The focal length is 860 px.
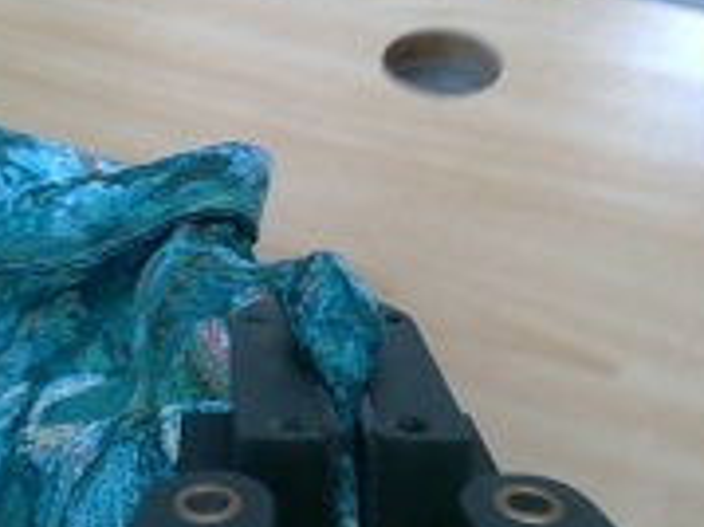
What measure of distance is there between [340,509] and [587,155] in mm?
278

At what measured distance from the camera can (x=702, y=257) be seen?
0.997ft

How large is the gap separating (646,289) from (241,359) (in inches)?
8.89

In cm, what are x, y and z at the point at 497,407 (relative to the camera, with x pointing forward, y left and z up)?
(25.6, -4.2, -4.2)

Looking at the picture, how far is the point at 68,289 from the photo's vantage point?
17.5cm

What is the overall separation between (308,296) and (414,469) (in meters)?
0.032

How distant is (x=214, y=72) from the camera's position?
36.5 cm

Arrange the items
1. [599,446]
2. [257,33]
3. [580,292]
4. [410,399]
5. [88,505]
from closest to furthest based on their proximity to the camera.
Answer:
1. [410,399]
2. [88,505]
3. [599,446]
4. [580,292]
5. [257,33]

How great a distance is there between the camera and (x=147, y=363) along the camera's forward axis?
6.04 inches

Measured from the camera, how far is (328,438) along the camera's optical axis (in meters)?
0.081

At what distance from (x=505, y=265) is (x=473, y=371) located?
47 millimetres

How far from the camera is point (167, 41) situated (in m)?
0.381

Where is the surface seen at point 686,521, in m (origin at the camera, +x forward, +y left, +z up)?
(0.234, -0.087, -0.068)

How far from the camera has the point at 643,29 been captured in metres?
0.401

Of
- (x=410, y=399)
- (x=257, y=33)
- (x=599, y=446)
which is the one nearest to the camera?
(x=410, y=399)

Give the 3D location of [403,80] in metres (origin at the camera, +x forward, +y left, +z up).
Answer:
(0.368, -0.020, 0.076)

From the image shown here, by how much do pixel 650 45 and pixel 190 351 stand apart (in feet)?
1.013

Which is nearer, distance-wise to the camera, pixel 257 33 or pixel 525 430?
pixel 525 430

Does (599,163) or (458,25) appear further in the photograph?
(458,25)

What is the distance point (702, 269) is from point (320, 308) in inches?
9.14

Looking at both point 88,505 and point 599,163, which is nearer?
point 88,505

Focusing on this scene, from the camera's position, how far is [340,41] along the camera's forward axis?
15.19 inches

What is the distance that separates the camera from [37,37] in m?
0.379
